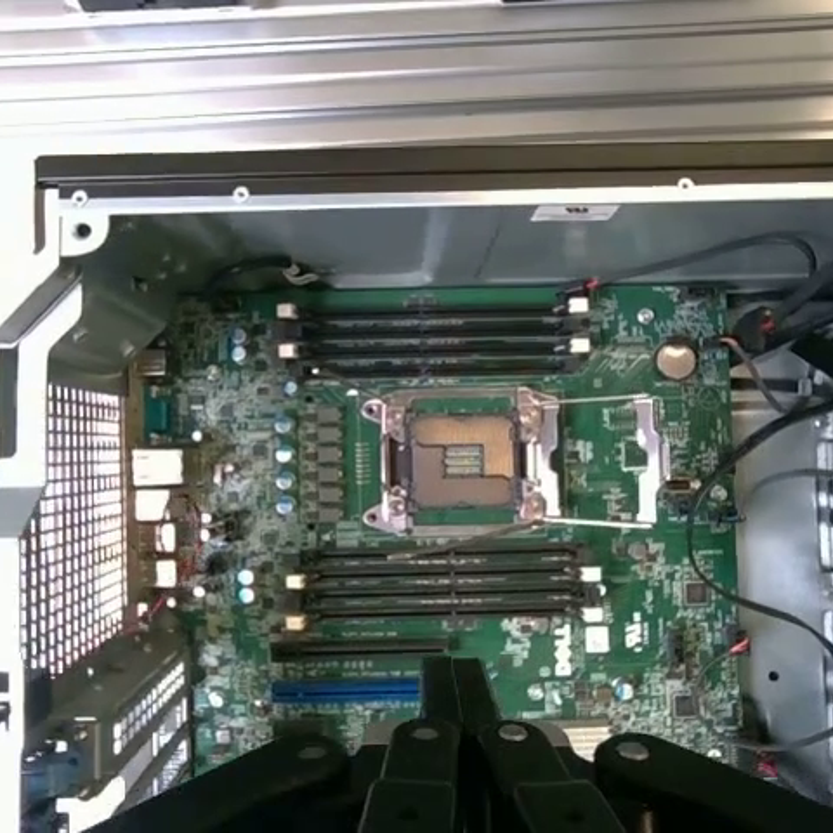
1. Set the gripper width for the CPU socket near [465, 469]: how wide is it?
3.4 in
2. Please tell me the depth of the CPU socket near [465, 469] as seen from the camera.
14.1 in
